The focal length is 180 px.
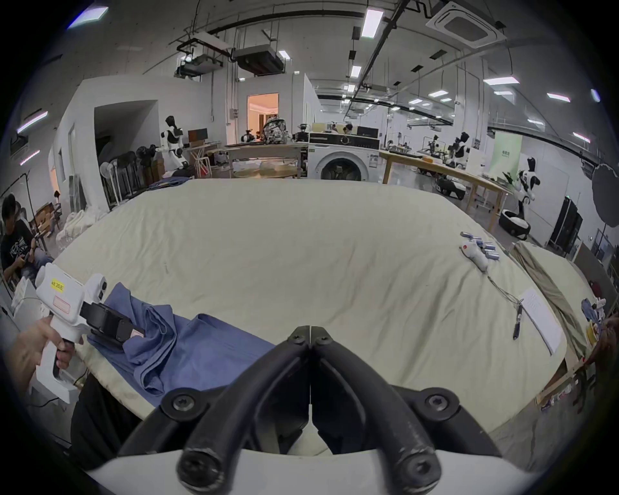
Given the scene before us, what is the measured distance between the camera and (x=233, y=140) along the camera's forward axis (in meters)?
5.219

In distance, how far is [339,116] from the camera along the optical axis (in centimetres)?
656.6

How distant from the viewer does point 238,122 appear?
5.134 m

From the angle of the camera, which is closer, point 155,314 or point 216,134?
point 155,314

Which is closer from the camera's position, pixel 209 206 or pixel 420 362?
pixel 420 362

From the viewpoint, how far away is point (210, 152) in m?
4.714

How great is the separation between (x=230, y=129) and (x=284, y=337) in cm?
670.7

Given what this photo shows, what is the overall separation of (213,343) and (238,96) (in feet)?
23.966

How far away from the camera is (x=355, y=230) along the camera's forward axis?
52.1cm

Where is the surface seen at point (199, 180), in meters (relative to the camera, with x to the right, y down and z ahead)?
(-0.735, -0.445, 1.026)

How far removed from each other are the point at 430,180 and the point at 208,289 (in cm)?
662.1

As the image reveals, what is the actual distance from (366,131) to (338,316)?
8.147 meters

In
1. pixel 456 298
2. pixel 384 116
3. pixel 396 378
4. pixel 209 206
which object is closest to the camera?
pixel 396 378

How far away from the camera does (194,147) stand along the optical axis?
3758mm

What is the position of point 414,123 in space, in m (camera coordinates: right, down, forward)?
(4.322, -5.118, 5.647)

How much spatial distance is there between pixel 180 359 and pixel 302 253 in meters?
0.327

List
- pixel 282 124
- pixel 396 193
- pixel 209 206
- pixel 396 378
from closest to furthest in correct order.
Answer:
pixel 396 378 → pixel 209 206 → pixel 396 193 → pixel 282 124

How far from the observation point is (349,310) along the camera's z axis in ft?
0.973

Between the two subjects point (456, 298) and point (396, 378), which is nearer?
point (396, 378)

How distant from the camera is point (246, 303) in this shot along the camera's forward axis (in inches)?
11.88

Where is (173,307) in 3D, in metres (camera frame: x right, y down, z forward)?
(-0.256, 0.113, 0.271)

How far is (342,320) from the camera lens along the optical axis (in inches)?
11.05

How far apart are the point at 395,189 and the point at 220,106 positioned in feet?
20.740
